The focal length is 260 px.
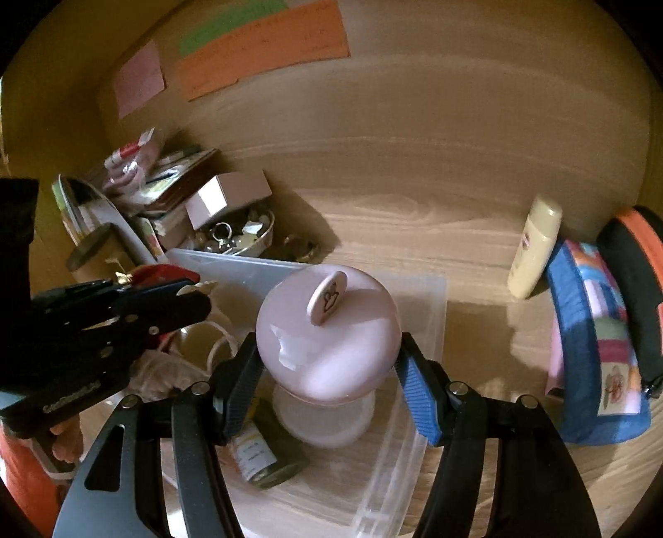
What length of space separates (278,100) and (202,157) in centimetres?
11.4

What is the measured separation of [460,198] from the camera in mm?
211

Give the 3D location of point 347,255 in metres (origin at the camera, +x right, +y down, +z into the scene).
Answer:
(0.023, -0.023, 0.297)

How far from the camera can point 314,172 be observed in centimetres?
25.0

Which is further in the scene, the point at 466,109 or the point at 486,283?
the point at 486,283

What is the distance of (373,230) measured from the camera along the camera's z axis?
0.893 ft

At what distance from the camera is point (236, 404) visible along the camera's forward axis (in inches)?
2.91

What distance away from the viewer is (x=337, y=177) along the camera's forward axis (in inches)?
9.66

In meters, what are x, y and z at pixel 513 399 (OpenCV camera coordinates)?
(0.142, 0.095, 0.140)

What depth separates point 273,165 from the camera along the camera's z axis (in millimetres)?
259

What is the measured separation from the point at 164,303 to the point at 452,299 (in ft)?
0.763

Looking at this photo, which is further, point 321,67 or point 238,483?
point 321,67

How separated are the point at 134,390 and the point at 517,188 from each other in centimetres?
33.9

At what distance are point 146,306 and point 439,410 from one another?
13.6 cm

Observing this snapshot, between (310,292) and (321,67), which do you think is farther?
(321,67)

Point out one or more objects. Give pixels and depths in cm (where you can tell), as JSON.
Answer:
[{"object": "cream tube", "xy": [535, 244], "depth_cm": 16.2}, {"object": "small dark bottle", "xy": [265, 455], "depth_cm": 11.0}, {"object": "black-and-orange case", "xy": [634, 282]}, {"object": "patchwork blue pouch", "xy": [593, 344]}, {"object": "pink box", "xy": [228, 197], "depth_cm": 22.3}, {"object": "brown cup", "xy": [97, 253]}]

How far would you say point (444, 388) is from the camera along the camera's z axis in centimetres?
7.4

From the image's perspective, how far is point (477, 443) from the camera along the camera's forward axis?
47 mm
